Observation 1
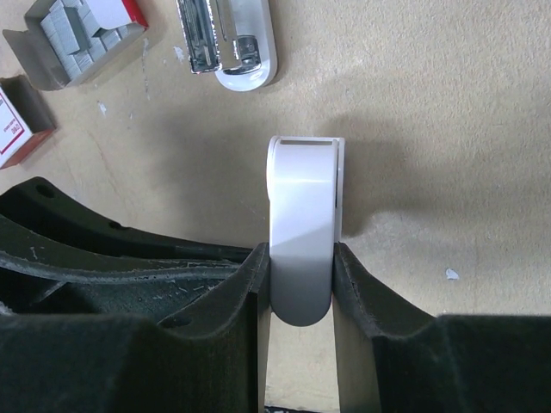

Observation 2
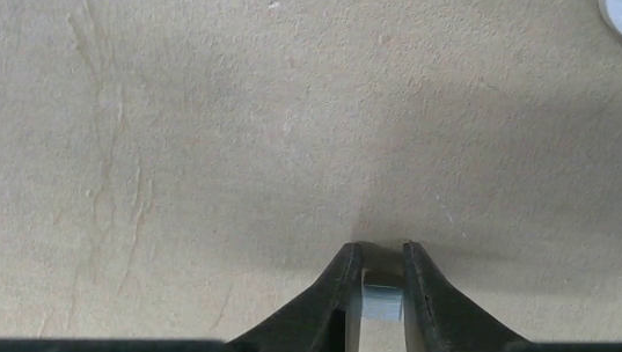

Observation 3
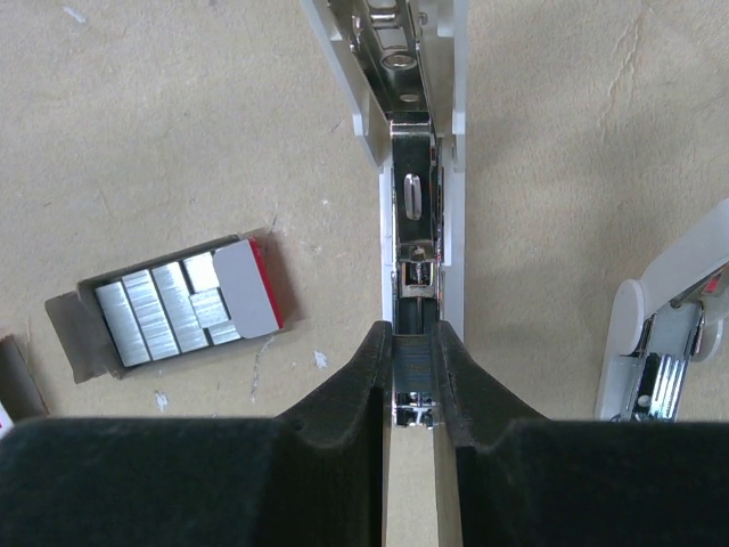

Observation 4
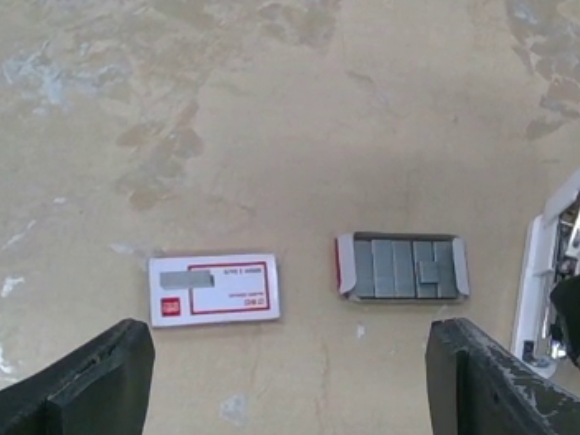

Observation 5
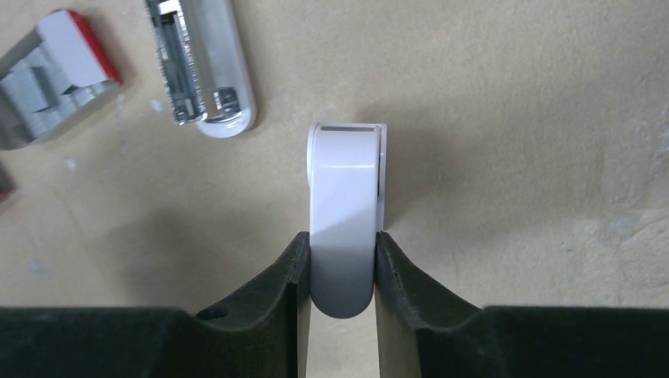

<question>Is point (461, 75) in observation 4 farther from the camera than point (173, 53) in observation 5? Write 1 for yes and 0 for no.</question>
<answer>1</answer>
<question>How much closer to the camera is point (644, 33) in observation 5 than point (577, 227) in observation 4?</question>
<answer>28 cm.</answer>
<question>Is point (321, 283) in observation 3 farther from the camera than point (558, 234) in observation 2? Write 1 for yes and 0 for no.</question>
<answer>1</answer>
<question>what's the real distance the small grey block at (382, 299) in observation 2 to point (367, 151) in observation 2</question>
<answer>5 cm.</answer>
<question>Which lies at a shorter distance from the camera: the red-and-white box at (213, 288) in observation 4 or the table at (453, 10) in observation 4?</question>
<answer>The red-and-white box.</answer>
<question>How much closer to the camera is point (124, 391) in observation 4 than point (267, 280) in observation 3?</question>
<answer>6 cm.</answer>
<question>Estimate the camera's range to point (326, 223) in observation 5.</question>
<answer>13 cm.</answer>
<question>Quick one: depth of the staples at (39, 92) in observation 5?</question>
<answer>20 cm.</answer>
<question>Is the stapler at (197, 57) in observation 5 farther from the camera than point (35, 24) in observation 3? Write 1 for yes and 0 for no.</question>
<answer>0</answer>
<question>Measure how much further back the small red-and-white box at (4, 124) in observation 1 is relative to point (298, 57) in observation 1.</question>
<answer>10 cm.</answer>
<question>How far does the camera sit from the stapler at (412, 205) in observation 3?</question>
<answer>14 cm.</answer>
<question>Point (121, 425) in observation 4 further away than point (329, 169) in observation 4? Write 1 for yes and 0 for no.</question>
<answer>0</answer>
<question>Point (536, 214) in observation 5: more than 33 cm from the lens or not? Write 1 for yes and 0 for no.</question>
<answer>0</answer>
